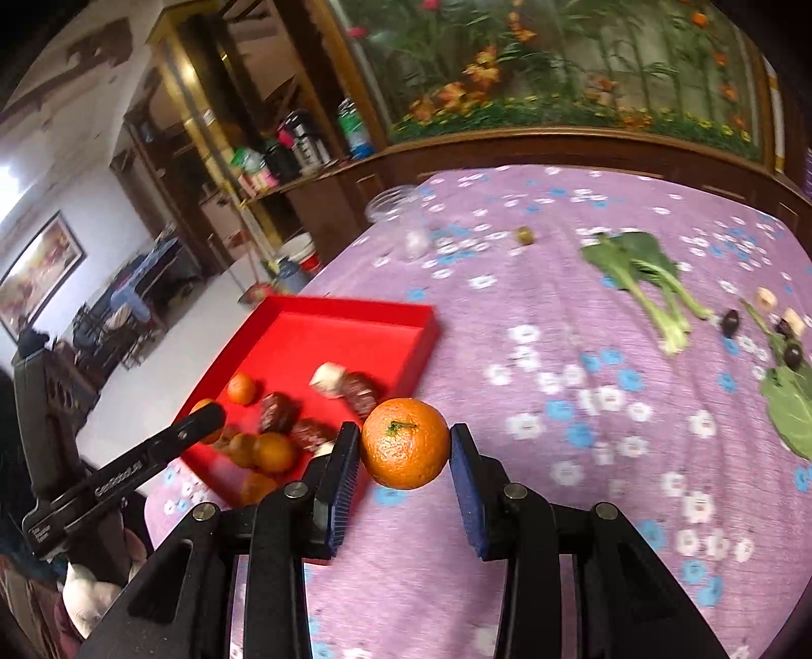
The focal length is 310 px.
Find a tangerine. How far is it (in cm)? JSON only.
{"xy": [404, 438], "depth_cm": 10.9}
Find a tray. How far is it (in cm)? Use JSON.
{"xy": [387, 341], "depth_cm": 31.2}
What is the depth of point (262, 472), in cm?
24.8
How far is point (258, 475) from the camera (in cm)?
22.0
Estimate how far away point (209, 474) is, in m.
0.26
